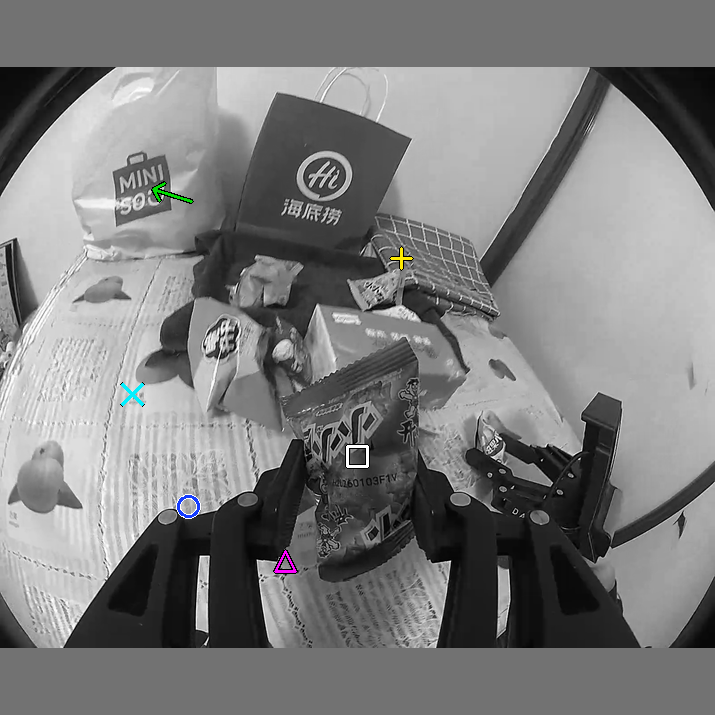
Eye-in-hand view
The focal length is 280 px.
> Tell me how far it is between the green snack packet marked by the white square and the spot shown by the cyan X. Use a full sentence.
The Euclidean distance from the green snack packet marked by the white square to the spot shown by the cyan X measures 20.4 centimetres.
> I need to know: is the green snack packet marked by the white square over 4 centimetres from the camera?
Yes.
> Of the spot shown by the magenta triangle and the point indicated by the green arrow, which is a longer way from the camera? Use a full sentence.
Of the spot shown by the magenta triangle and the point indicated by the green arrow, the one with the larger depth is the point indicated by the green arrow.
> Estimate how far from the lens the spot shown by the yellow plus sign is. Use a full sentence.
The photo places the spot shown by the yellow plus sign at a depth of 44.6 centimetres.
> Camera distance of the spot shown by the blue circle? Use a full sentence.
Looking through the camera, the spot shown by the blue circle is about 14.5 centimetres away.
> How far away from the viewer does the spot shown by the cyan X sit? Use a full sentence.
The spot shown by the cyan X has a depth from the camera of 17.6 centimetres.
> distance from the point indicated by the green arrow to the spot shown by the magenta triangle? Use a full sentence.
Measured in 3D, the distance from the point indicated by the green arrow to the spot shown by the magenta triangle is 43.1 centimetres.
